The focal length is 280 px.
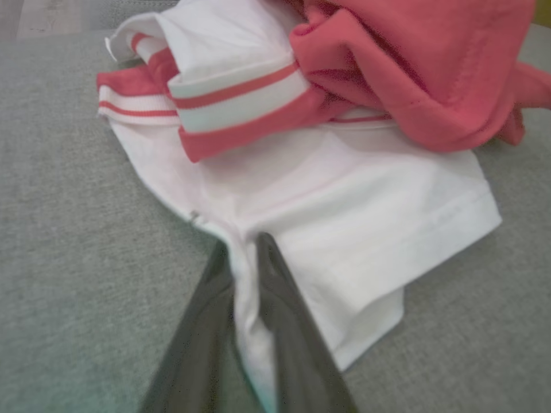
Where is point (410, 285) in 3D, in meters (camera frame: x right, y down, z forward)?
(0.047, 0.028, 0.102)

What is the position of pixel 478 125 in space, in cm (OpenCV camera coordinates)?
(7.2, -2.9, 10.7)

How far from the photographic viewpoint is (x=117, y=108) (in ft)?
0.38

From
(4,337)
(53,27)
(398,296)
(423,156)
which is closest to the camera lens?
(4,337)

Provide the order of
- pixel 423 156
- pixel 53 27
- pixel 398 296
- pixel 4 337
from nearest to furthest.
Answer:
pixel 4 337, pixel 398 296, pixel 423 156, pixel 53 27

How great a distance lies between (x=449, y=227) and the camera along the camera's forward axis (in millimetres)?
108

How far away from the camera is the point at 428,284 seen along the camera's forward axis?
10.4 centimetres

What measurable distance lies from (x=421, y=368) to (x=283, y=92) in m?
0.10

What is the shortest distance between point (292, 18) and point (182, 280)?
128mm

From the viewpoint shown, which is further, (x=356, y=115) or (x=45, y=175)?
(x=356, y=115)

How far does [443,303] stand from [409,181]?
0.04 metres

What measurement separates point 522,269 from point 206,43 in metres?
0.15

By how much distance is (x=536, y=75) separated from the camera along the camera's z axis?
128 millimetres

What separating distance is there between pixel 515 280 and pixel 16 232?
0.18 meters

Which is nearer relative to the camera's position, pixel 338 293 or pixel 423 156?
pixel 338 293

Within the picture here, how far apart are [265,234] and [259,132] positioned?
0.04 meters

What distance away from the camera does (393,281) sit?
3.69 inches

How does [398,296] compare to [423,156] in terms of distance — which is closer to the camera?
[398,296]

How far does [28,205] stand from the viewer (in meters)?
0.09

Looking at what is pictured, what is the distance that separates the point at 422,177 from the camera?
0.368 feet

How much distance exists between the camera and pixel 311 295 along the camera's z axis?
0.290 ft

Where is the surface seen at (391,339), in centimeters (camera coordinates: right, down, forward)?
(3.7, 4.2, 9.0)

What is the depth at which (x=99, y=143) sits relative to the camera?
11.4cm
